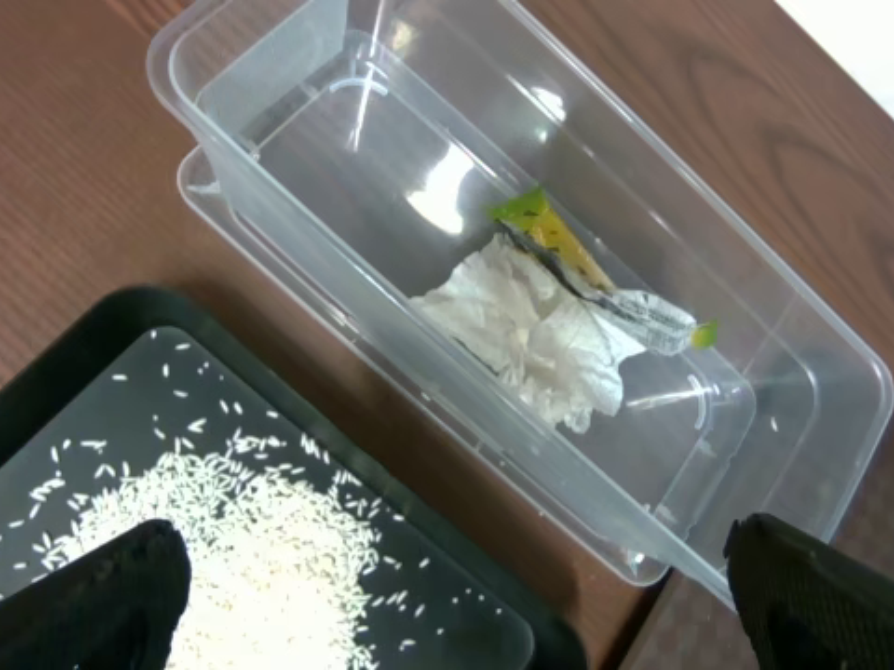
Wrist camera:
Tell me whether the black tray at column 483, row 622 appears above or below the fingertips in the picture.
Below

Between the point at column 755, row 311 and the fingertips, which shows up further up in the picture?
The point at column 755, row 311

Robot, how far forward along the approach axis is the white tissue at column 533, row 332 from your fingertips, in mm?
Around 196 millimetres

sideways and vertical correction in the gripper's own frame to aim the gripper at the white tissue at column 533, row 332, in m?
0.040 metres right and 0.056 metres down

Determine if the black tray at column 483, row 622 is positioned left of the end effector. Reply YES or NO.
NO

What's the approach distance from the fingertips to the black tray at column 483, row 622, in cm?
Around 13.6 centimetres

